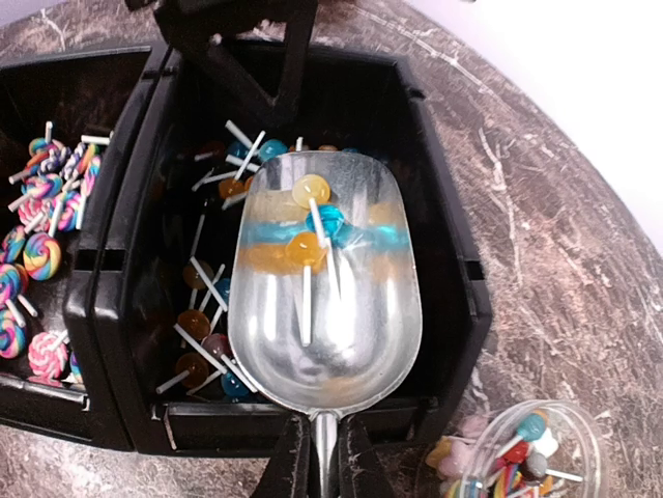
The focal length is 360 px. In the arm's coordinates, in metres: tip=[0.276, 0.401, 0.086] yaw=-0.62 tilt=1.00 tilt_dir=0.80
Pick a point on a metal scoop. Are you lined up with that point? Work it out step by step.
Metal scoop: at (321, 301)
Going straight down, the gripper lands at: (287, 434)
Gap right in the image ~ -0.002 m
Gap up in the image ~ 0.038 m
Image right, in the arm's axes = (cos(yaw), sin(yaw)) = (cos(-0.62), sin(-0.62)) = (0.814, -0.581)
Image up, in the arm's axes = (-sin(yaw), cos(yaw)) = (0.581, 0.814)
Move = gap right * image right + gap up * image up = -0.002 * (0.814, -0.581) + 0.038 * (0.581, 0.814) = (0.020, 0.032) m
Goal = tip + move = (0.276, 0.401) + (0.020, 0.032) = (0.296, 0.433) m
Length of the move = sqrt(0.020**2 + 0.032**2) = 0.038 m
Lined up (within 0.02 m)? 0.038 >= 0.02, so no
